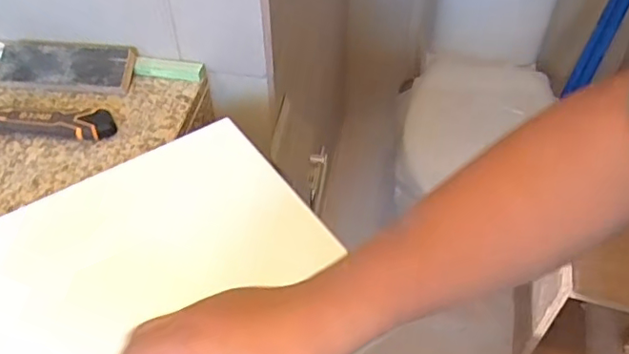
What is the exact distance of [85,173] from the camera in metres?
0.638

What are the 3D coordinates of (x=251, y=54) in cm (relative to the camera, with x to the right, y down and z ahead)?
(-8.2, -15.8, 73.6)

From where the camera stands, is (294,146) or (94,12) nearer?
(94,12)

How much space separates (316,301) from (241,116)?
20.83 inches

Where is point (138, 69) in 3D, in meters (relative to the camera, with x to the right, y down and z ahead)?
(-0.236, -0.144, 0.755)

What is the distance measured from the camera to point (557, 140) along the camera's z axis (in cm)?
34.9

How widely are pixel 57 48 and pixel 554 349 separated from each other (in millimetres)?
1215

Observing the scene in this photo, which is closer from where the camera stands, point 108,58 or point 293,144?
point 108,58

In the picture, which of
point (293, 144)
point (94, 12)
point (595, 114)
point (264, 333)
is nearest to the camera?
point (264, 333)

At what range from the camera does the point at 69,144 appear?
669 mm

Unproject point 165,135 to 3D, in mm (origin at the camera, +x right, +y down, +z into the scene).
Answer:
(-180, -51, 683)

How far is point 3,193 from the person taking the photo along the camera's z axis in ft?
2.038

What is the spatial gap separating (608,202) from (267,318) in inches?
8.10

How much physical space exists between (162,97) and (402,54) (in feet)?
3.123

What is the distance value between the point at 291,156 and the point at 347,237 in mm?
701

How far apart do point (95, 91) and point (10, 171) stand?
0.153 metres

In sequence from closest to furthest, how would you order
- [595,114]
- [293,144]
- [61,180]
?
[595,114]
[61,180]
[293,144]

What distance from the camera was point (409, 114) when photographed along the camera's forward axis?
4.353 ft

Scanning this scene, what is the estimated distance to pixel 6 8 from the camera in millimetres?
745

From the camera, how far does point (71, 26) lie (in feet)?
2.480

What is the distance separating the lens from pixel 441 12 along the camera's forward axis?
1.425 metres

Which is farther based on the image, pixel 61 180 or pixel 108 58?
pixel 108 58

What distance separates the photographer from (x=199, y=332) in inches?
12.47
